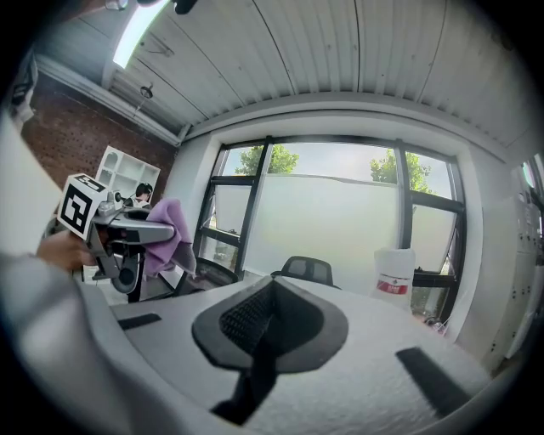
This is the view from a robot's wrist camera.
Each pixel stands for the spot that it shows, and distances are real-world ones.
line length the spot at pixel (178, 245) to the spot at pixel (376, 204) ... 60.7 inches
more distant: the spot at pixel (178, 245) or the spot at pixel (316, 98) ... The spot at pixel (316, 98)
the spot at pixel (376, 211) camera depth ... 43.8 inches
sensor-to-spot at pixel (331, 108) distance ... 43.1 inches
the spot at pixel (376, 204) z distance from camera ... 44.2 inches
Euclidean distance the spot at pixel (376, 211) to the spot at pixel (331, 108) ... 47.5 inches
